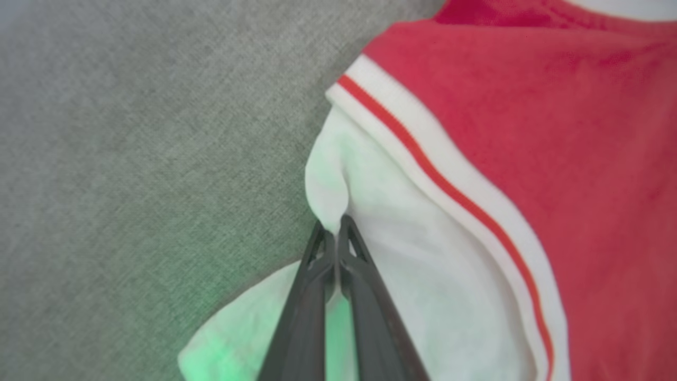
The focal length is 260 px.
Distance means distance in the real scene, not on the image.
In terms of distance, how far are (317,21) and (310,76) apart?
0.93 inches

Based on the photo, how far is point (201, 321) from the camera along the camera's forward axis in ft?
0.359

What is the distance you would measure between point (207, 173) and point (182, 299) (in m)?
0.054

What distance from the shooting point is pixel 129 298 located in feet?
0.354

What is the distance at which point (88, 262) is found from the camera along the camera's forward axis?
4.23 inches

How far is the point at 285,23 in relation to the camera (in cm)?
10.8

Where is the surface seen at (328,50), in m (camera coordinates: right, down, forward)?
(-0.003, -0.055, 0.108)

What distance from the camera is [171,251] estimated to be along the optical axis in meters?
0.108

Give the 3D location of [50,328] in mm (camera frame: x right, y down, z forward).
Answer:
(-127, 65, 108)

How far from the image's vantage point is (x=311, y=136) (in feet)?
0.354

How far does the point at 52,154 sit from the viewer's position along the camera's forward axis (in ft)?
0.351

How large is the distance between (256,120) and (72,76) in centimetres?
8.4

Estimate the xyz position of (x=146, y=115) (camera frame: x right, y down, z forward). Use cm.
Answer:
(-7.9, -2.9, 10.7)

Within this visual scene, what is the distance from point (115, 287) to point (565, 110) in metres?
0.211

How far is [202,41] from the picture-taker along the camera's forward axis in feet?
0.353

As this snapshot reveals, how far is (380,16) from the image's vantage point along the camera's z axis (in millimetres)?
109

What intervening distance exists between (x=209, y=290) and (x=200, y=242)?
0.021 m
